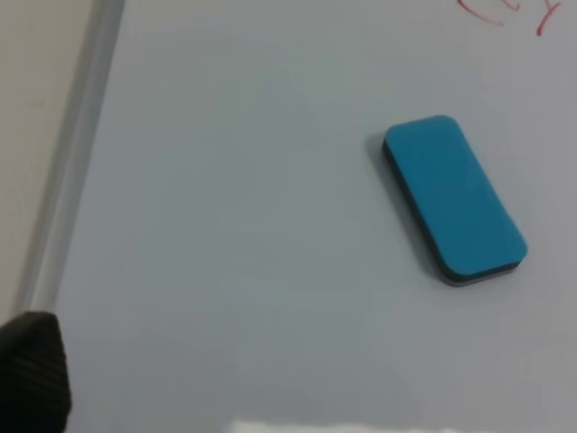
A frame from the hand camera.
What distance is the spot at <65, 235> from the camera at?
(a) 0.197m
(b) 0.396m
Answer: b
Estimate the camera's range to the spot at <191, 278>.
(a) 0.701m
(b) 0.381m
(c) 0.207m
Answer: b
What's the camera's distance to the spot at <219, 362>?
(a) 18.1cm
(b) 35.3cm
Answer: b
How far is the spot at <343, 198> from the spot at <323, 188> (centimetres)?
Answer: 1.4cm.
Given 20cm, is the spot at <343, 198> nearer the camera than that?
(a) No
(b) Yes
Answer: a
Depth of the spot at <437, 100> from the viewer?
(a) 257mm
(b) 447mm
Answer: b
